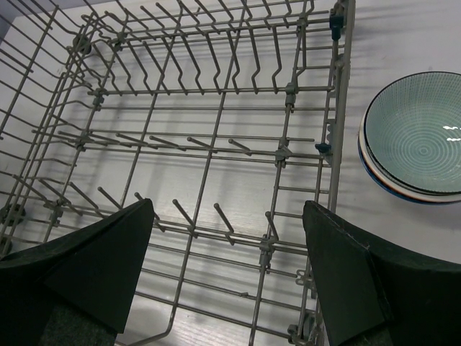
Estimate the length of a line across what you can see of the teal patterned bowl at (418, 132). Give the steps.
Actual span ≈ 11.2 cm
Edge pixels: (409, 75), (409, 200)
Apparent span = 200 − 75 = 125 px
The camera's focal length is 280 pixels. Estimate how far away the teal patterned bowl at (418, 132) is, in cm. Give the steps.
Distance from the camera = focal length × actual span / apparent span = 280 × 11.2 / 125 = 25.1 cm
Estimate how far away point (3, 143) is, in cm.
53.9
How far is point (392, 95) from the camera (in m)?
0.26
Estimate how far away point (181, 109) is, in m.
0.41
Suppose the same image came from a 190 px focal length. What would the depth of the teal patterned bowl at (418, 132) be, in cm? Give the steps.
Distance from the camera = focal length × actual span / apparent span = 190 × 11.2 / 125 = 17.0 cm
